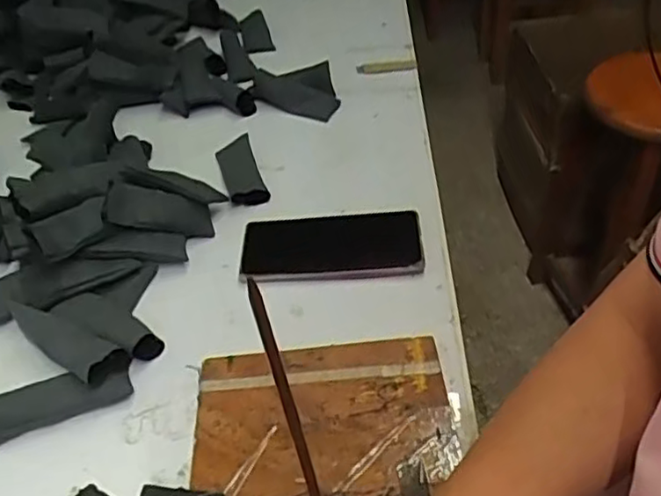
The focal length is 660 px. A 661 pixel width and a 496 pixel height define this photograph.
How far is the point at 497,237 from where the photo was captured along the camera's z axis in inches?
70.26

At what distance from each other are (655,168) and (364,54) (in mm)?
600

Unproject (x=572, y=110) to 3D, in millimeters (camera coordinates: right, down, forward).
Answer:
(503, -285, 1360)

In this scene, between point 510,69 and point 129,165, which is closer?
point 129,165

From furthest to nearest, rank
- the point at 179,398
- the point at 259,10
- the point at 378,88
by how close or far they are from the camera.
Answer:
the point at 259,10, the point at 378,88, the point at 179,398

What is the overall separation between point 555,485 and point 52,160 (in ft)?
1.842

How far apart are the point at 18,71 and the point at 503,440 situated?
785 millimetres

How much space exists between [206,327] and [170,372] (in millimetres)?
47

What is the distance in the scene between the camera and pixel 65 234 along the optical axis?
550mm

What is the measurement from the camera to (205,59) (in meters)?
0.840

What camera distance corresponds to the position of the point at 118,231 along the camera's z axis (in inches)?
22.61

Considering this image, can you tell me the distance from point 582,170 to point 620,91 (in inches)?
14.47

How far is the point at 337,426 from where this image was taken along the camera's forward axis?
0.451 m

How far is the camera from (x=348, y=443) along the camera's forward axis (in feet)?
1.447

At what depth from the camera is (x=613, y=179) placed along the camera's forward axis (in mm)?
1545

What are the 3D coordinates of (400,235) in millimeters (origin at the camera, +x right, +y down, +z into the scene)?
(63, -11, 588)

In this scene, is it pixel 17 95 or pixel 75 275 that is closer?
pixel 75 275

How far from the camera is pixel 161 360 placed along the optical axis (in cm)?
52.2

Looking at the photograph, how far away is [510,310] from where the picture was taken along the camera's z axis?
59.67 inches

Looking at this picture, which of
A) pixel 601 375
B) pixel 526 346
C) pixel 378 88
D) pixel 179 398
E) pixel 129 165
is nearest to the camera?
pixel 601 375

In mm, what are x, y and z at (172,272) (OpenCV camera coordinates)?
(-141, 22, 584)

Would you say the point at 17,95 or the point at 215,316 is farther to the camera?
the point at 17,95

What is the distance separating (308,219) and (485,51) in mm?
1877
